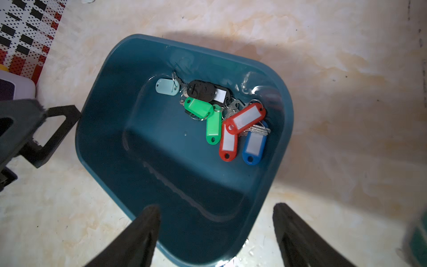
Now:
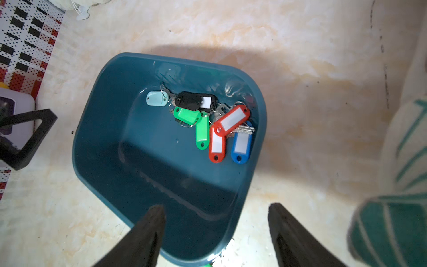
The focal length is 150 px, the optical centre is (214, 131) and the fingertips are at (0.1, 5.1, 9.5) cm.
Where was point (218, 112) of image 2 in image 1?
[231, 108]
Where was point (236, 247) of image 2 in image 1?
[250, 247]
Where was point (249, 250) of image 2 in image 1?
[265, 251]
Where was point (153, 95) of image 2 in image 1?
[163, 82]
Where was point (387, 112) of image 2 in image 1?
[425, 111]
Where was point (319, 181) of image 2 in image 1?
[344, 182]
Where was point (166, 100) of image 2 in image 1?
[177, 89]
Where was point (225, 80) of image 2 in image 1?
[244, 75]
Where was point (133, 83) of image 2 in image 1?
[143, 68]
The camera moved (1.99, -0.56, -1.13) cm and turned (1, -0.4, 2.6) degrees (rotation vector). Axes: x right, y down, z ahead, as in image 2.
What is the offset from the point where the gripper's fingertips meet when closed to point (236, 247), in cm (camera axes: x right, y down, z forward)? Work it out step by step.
Match in image 1: (250, 247)
Lens distortion: small
With the camera's turn undone = (250, 247) rotated by (-1, 0.4, -2.6) degrees = (257, 250)
Parallax in x = 257 - 236 = 21 px
Pixels from centre = 257 - 214 = 43 px
Depth = (focal length * move right - pixels from centre * move ahead) / parallax = (150 * 1.99 - 43 * (-1.13)) / 21 = (298.5 - (-48.59)) / 21 = 347.09 / 21 = 16.5 cm
Right of the camera: about 2.3 cm
Down from the camera: about 11.9 cm
Offset = (right, down, depth) - fingertips = (2.3, 11.9, 16.5) - (0.1, 5.1, 9.5) = (2.2, 6.8, 7.0) cm
Between the fingers? no
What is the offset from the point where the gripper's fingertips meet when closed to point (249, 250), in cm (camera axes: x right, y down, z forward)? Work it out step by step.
Match in image 1: (265, 251)
Lens distortion: small
With the camera's turn undone = (265, 251) rotated by (-1, 0.4, -2.6) degrees = (272, 253)
Parallax in x = 272 - 249 = 23 px
Pixels from centre = 272 - 214 = 58 px
Depth = (focal length * move right - pixels from centre * move ahead) / parallax = (150 * 1.99 - 58 * (-1.13)) / 23 = (298.5 - (-65.54)) / 23 = 364.04 / 23 = 15.8 cm
Right of the camera: about 3.7 cm
Down from the camera: about 11.7 cm
Offset = (right, down, depth) - fingertips = (3.7, 11.7, 15.8) - (0.1, 5.1, 9.5) = (3.6, 6.6, 6.3) cm
Between the fingers? no
